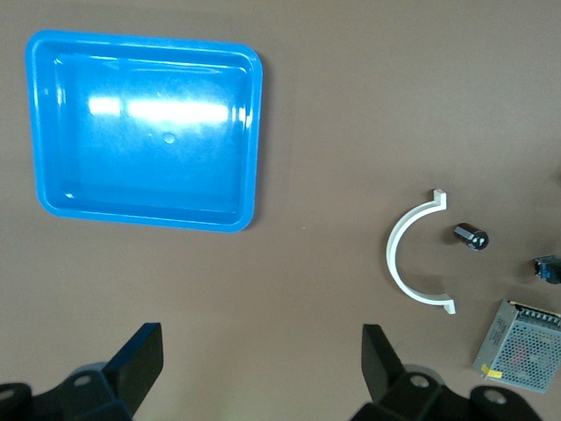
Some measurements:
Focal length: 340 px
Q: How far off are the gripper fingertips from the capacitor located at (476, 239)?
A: about 0.422 m
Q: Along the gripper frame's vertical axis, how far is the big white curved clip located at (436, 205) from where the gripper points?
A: 0.045 m up
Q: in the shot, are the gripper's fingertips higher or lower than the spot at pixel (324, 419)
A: higher
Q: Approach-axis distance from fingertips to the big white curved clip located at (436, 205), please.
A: about 0.338 m
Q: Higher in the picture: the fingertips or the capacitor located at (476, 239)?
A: the capacitor located at (476, 239)
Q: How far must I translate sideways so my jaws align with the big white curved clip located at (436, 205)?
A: 0.235 m to the right
